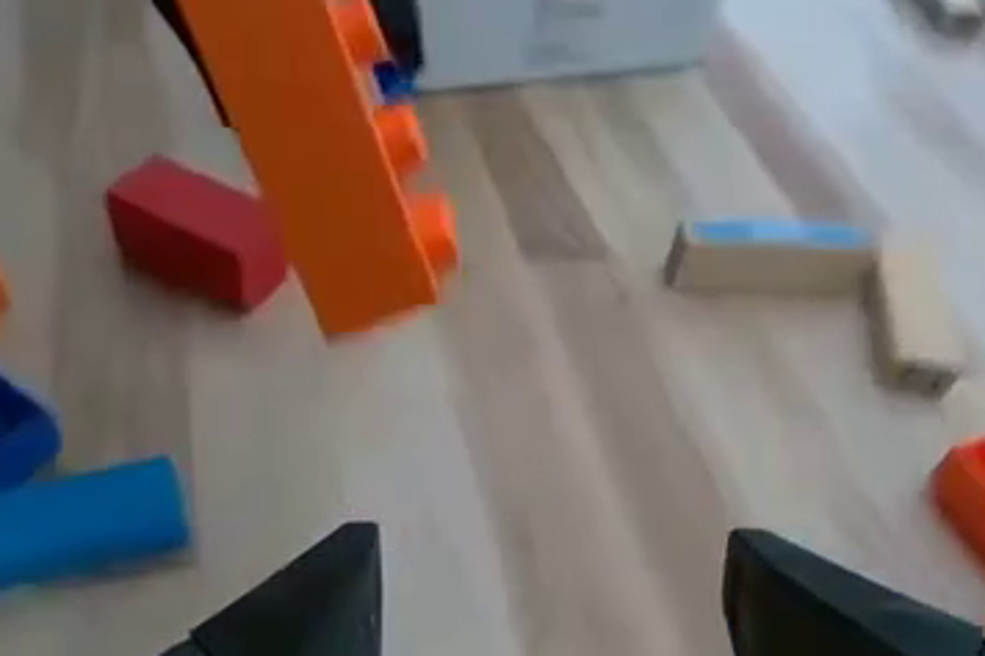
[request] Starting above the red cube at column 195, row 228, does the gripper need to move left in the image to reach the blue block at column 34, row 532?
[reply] yes
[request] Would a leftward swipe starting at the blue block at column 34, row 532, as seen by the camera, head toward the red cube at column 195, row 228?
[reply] no
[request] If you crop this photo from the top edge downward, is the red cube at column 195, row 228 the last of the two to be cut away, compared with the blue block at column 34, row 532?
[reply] no
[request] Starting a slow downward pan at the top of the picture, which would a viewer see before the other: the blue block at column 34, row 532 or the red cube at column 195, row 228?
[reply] the red cube
